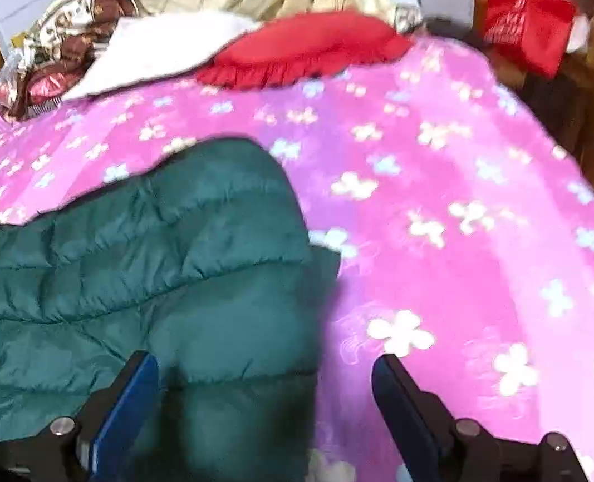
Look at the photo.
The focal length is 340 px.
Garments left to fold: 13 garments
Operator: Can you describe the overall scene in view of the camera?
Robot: A dark green quilted item lies on a bright pink sheet patterned with pale flowers. A white pillow-like item and a red frilled one rest at the far end, with more fabric bundled at the back left. The dark fingers of a gripper reach in from the bottom edge.
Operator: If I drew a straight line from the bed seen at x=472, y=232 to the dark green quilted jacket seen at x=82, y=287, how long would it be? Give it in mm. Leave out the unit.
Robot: 306
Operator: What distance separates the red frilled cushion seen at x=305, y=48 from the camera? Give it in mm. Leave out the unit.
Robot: 527
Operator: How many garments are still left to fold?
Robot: 13 garments
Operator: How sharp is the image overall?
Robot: The image is somewhat soft and blurry, especially toward the background.
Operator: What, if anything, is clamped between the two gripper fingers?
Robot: Nothing; the fingers are open
